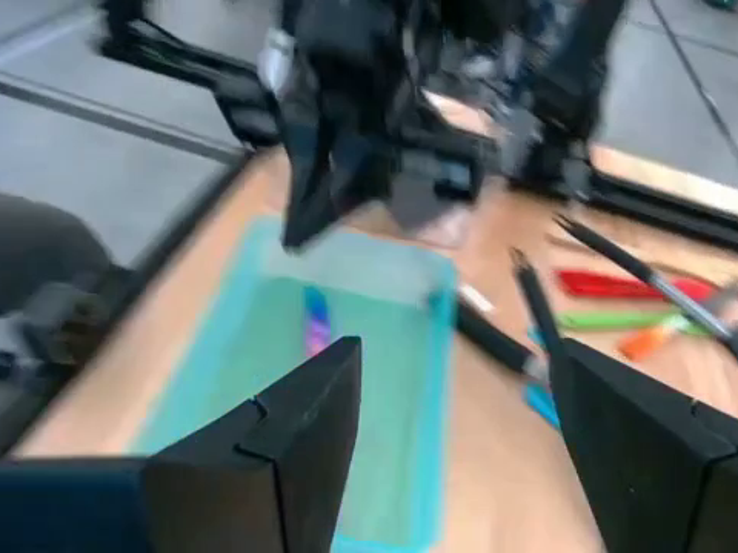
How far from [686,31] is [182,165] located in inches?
190.42

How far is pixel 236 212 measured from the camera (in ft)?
1.835

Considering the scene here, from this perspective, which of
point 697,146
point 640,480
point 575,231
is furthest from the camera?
point 697,146

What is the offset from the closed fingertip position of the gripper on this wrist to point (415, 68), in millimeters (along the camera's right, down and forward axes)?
(9, -149, 203)

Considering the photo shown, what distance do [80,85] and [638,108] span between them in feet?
10.166

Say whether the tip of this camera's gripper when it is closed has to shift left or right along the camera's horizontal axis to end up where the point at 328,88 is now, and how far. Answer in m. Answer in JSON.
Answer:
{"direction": "left", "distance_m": 0.045}

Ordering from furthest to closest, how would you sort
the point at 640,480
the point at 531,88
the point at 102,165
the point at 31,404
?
1. the point at 102,165
2. the point at 531,88
3. the point at 31,404
4. the point at 640,480

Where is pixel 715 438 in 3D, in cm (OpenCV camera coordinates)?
(4.4, 2.1, 5.9)

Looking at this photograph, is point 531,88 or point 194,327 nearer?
point 194,327

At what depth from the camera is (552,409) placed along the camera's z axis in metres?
0.434

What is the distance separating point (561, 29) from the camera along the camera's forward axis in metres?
0.543

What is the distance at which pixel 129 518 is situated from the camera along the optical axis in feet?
0.117

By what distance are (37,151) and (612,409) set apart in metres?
2.172

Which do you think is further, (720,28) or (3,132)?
(720,28)

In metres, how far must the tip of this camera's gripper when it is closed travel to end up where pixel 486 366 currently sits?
0.372

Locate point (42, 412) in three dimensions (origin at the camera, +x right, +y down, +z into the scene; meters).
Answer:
(-0.234, 0.098, 0.381)

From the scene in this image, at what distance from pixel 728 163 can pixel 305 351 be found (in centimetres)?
326.3

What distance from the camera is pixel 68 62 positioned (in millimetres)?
2279

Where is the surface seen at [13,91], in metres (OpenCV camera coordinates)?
(-1.383, -0.724, 2.066)

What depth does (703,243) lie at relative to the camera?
65.5 cm

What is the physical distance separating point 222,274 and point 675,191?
0.675 meters

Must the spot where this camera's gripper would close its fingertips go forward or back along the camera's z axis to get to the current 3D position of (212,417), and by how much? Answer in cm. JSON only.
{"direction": "forward", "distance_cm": 28.6}

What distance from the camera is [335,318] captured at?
476 millimetres

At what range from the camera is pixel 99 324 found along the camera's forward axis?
1.370ft

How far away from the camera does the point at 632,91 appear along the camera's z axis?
3263 millimetres

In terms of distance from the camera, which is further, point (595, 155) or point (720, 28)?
point (720, 28)

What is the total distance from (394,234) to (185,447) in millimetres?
514
